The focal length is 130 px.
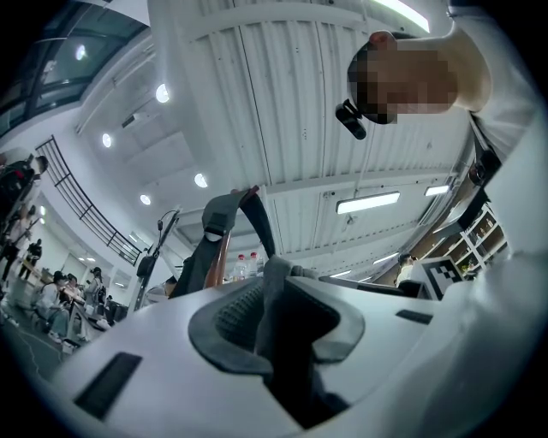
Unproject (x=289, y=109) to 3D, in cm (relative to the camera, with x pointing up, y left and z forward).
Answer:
(109.9, -16.2, 109.3)

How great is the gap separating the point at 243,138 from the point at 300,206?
132.2 centimetres

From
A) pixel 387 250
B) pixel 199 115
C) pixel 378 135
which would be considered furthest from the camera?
pixel 387 250

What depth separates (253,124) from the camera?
3.828ft

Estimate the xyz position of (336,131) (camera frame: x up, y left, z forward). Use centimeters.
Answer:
(101.3, -72.8, 127.0)

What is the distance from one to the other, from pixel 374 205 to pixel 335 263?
2.809 metres

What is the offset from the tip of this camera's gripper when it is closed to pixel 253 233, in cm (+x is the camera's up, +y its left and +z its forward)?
(-4.5, 13.8, 68.2)

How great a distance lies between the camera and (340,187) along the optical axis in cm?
163.8

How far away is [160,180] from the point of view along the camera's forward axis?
1.948 m

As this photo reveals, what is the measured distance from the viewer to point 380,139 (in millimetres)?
1326

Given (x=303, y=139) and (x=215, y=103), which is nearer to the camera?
(x=215, y=103)

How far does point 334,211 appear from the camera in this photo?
2.254 meters

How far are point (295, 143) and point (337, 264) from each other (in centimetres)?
419.1

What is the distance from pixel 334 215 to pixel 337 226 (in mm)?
419

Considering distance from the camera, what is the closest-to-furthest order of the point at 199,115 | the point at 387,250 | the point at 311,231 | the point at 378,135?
the point at 199,115, the point at 378,135, the point at 311,231, the point at 387,250

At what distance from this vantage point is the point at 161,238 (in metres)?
0.518

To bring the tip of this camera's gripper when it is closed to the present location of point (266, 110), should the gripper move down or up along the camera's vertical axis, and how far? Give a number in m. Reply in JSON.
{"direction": "up", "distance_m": 1.128}

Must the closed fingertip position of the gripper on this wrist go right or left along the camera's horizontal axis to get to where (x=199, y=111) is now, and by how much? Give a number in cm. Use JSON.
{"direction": "left", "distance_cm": 63.1}

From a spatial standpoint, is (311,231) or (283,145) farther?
(311,231)

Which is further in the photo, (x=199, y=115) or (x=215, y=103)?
(x=215, y=103)

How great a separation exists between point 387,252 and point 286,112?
18.990ft

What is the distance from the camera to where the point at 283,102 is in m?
1.034

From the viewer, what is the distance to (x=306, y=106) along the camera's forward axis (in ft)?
3.513

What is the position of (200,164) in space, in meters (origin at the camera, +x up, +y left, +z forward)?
(0.531, 0.736, 1.149)

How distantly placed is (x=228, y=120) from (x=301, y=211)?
1.684 metres

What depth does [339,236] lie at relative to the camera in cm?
289.7

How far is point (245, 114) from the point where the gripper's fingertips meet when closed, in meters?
1.488
